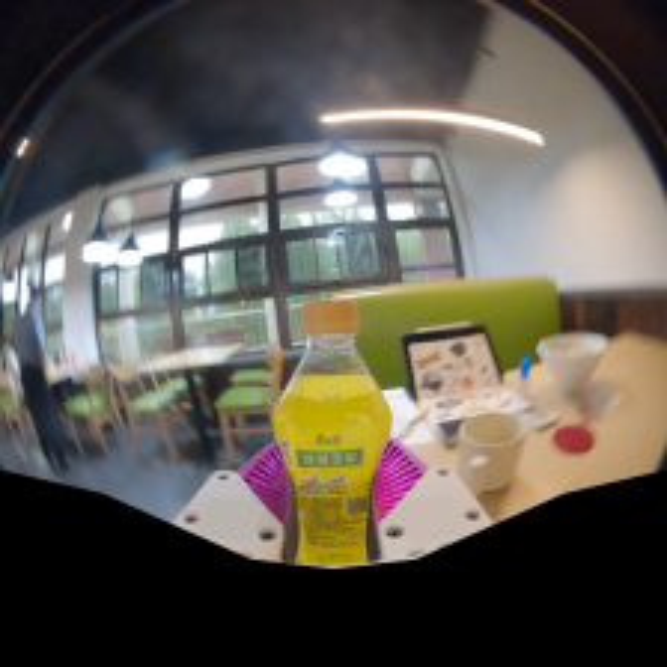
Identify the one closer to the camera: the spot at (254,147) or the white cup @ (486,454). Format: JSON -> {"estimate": "white cup @ (486,454)"}
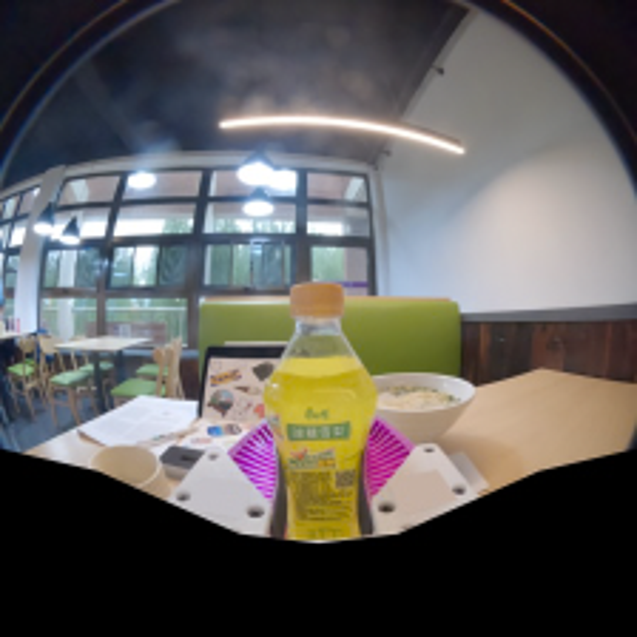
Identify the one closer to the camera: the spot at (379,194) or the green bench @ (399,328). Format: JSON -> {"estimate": "green bench @ (399,328)"}
